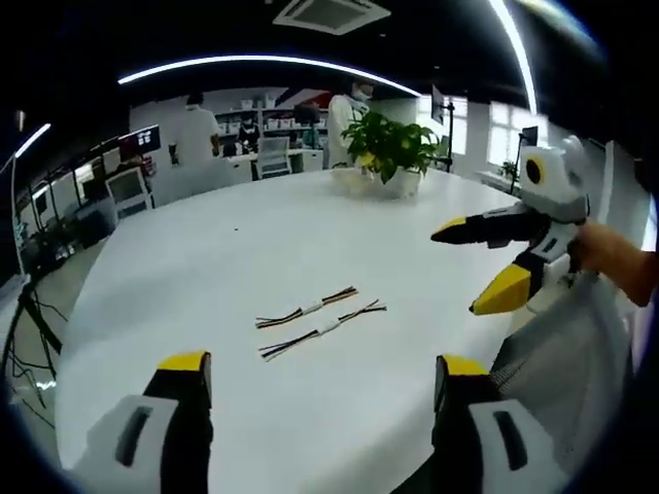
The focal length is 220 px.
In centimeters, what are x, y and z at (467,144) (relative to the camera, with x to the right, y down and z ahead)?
(321.2, -252.0, 375.5)

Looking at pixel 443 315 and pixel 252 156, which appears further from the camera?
pixel 252 156

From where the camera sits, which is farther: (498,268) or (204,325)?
(498,268)

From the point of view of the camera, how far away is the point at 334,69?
366.8 cm

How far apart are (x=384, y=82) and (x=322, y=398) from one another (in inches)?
232.99

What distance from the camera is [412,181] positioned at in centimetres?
71.3

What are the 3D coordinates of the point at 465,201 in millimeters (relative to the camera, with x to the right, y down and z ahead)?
(641, -247, 843)

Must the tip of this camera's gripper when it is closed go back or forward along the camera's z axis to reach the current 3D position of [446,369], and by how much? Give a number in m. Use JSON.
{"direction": "back", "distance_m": 0.044}

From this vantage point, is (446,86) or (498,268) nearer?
(498,268)

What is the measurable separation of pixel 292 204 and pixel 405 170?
16.19 inches

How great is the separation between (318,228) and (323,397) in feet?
1.335

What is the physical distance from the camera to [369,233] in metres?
0.521

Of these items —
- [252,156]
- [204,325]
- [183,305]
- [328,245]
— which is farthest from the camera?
[252,156]

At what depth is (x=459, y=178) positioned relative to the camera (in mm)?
1438

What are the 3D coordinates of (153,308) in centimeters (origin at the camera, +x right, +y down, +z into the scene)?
(-30.2, 9.4, 27.7)

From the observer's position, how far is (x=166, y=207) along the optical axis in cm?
78.3

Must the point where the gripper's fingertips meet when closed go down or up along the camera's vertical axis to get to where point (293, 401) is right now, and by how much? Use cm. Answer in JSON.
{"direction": "down", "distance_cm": 10.2}

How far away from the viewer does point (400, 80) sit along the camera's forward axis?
3870mm

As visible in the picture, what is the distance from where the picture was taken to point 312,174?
117.1cm

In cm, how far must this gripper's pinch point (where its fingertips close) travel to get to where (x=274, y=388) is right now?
13.2

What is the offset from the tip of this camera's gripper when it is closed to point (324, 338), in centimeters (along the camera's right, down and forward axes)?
(-0.2, 5.6, 13.7)

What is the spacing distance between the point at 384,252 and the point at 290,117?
5095mm

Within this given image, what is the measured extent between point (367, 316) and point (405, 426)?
0.163m

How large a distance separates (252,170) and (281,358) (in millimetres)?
3077

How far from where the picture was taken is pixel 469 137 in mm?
3681

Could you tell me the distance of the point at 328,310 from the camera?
0.994 ft

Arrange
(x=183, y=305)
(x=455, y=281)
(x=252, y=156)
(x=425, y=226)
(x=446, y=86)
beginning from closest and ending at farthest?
(x=183, y=305), (x=455, y=281), (x=425, y=226), (x=252, y=156), (x=446, y=86)
